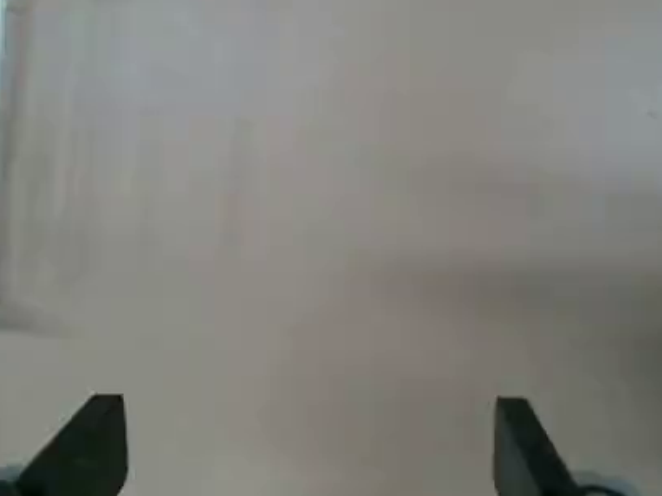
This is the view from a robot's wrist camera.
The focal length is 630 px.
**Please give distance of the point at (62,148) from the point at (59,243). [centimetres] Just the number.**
9.0

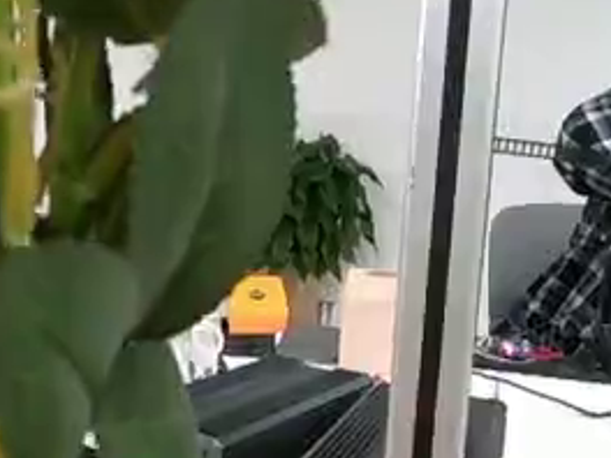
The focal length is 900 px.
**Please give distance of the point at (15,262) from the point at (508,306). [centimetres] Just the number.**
196.7

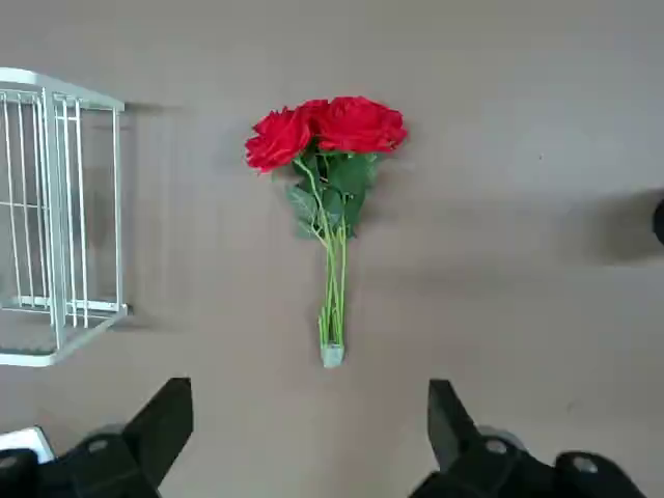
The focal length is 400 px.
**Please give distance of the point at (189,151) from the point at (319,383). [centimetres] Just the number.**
40.3

